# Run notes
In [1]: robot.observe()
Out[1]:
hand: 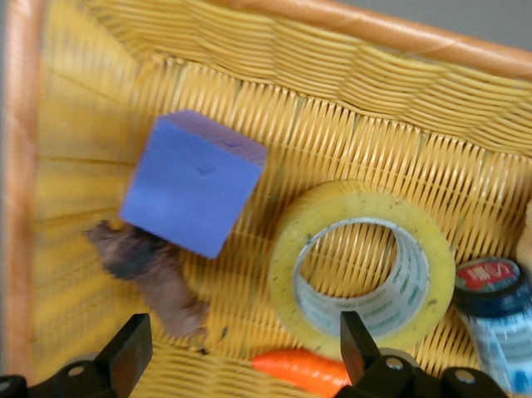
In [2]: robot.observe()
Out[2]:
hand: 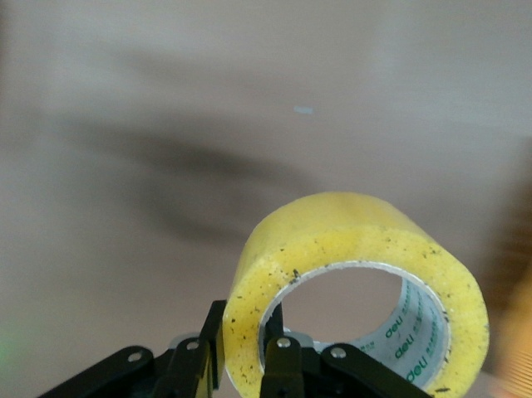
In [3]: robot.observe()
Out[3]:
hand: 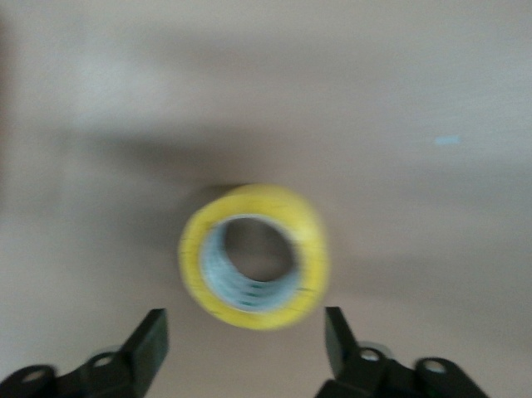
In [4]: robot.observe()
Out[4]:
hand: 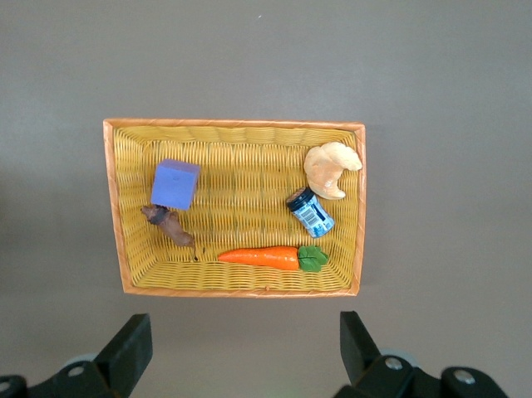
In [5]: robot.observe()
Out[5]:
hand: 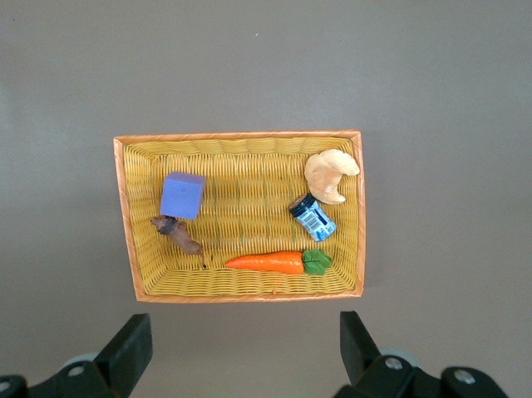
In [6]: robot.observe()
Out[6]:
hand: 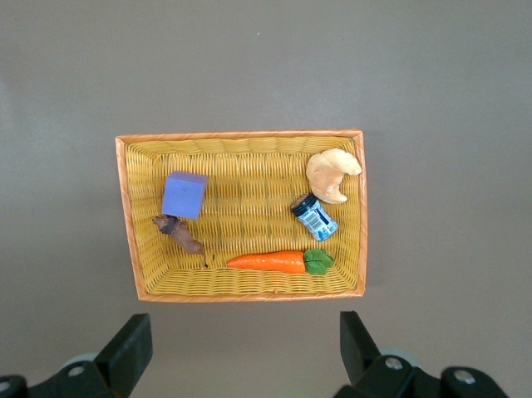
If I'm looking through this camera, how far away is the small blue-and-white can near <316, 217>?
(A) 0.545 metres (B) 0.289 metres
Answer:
A
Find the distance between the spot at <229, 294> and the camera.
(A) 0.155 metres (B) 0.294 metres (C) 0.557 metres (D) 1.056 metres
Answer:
C
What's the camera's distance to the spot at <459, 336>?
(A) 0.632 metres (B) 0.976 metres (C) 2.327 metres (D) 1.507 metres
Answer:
A
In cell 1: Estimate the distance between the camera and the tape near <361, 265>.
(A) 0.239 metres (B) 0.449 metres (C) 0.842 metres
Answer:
A
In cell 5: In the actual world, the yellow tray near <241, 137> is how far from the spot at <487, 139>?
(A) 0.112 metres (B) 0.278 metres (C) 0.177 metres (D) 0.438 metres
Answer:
D
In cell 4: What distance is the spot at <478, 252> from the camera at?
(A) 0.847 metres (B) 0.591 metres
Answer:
B
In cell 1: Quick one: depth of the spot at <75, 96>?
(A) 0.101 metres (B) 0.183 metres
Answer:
B
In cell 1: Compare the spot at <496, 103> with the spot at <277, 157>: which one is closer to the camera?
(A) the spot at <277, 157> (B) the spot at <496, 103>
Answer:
B
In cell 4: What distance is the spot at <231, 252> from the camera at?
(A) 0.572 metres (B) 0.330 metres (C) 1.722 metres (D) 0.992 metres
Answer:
A
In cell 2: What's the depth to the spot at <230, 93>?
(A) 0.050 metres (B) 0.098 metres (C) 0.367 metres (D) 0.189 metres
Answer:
C
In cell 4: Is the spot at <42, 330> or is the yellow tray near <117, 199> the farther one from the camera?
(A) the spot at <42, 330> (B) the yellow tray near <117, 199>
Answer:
A
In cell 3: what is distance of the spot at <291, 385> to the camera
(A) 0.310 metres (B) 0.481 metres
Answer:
A
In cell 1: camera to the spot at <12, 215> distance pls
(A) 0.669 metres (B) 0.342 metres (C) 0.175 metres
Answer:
C
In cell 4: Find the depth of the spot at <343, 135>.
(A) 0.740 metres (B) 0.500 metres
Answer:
B
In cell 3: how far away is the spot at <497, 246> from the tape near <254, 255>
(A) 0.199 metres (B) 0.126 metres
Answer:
A
